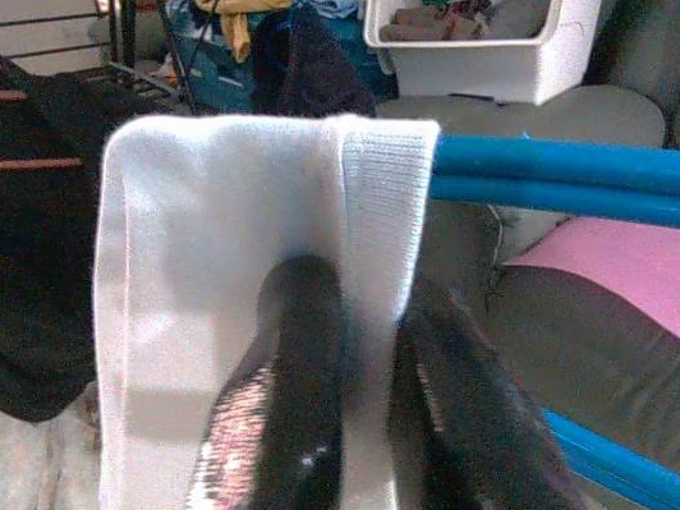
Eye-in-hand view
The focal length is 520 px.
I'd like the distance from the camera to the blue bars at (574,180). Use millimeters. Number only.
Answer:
72
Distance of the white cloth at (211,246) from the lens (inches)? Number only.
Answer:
4.0
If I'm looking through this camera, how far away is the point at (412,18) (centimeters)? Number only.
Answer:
95.2
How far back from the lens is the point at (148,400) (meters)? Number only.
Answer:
0.112
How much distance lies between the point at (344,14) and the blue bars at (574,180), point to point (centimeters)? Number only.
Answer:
100.1
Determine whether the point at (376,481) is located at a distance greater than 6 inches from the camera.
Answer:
nope
